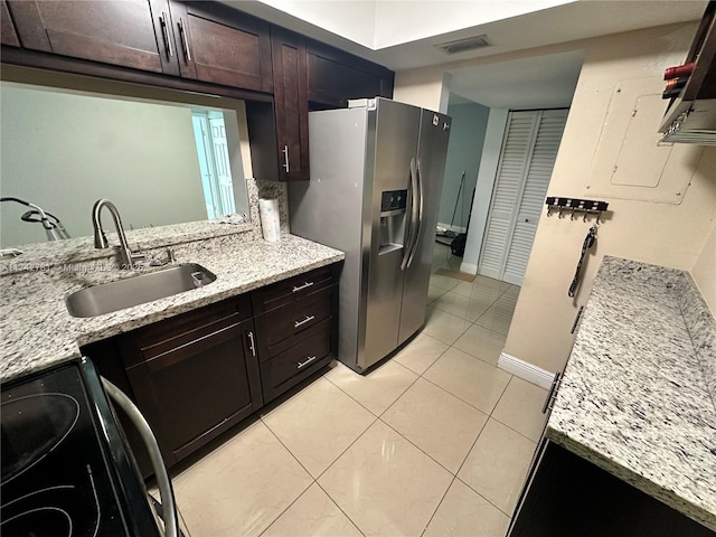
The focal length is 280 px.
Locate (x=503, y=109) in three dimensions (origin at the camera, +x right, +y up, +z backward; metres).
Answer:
(1.68, 1.83, -3.25)

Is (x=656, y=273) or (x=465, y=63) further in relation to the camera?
(x=465, y=63)

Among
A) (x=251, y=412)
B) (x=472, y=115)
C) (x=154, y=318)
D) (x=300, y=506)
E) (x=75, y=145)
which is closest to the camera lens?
(x=154, y=318)

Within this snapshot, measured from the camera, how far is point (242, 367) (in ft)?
5.02

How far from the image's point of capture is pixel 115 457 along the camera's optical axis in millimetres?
595

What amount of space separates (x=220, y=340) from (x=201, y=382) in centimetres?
23

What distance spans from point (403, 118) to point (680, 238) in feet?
5.17

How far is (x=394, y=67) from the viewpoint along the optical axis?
218 cm

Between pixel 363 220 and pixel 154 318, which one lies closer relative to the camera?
pixel 154 318

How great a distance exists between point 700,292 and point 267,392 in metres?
2.18

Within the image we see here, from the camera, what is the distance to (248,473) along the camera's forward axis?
1464 millimetres

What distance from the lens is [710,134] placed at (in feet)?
3.00

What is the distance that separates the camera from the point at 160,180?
290cm

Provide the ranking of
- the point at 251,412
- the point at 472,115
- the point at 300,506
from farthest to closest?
the point at 472,115
the point at 251,412
the point at 300,506

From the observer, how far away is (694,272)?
139cm

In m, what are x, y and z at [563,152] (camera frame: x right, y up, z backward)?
(1.24, 0.70, -1.71)

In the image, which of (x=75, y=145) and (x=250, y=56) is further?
(x=75, y=145)

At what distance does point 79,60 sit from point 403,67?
1.94 m

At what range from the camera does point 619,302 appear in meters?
1.24

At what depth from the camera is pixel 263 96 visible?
5.09 ft

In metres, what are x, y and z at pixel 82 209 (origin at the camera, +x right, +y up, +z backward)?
(-2.37, 0.51, -2.43)

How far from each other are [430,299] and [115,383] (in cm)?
287

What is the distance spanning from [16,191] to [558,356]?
4206mm
